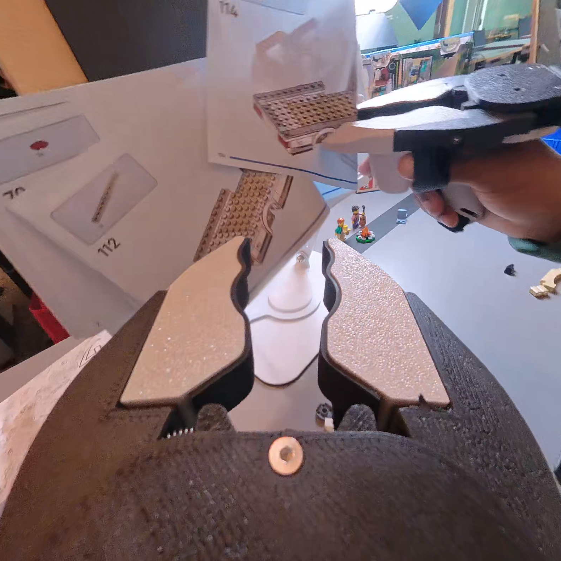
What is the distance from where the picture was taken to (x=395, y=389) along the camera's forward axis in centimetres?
6.6

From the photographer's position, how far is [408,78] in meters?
0.52

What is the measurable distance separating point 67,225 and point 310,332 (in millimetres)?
269

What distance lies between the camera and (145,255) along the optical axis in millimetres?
175

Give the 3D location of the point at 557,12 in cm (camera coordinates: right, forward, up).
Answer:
(16.0, 14.8, 15.5)

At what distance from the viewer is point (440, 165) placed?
178 millimetres

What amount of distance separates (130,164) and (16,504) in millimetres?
162

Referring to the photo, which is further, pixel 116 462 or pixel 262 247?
pixel 262 247

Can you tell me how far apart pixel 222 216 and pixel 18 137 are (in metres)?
0.11

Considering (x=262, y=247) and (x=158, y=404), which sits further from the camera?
(x=262, y=247)

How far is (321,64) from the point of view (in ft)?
0.61

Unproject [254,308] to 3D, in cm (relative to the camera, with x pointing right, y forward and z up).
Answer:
(-3.5, 39.9, -3.5)

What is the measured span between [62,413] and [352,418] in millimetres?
60

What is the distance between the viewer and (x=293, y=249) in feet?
0.67

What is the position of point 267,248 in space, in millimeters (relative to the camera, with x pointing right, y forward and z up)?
(-8, 197, 24)

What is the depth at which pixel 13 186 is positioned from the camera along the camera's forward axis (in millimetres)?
142

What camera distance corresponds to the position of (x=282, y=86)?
0.600 ft

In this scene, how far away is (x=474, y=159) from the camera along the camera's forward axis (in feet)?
0.58

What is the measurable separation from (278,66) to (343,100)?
0.05 m

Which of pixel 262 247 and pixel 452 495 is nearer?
pixel 452 495

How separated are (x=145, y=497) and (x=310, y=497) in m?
0.03
